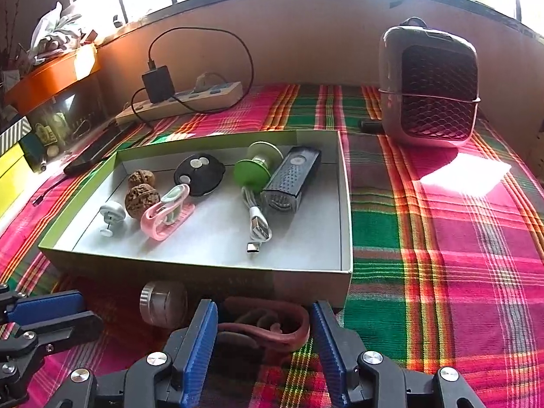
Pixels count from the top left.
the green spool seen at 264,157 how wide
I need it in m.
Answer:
0.023m
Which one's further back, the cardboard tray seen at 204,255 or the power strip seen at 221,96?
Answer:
the power strip
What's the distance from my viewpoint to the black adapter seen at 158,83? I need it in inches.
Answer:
15.8in
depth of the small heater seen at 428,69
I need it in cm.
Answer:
17.6cm
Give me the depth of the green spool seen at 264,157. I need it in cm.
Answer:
21.1cm
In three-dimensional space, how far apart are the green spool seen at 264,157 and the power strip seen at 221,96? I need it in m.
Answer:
0.245m
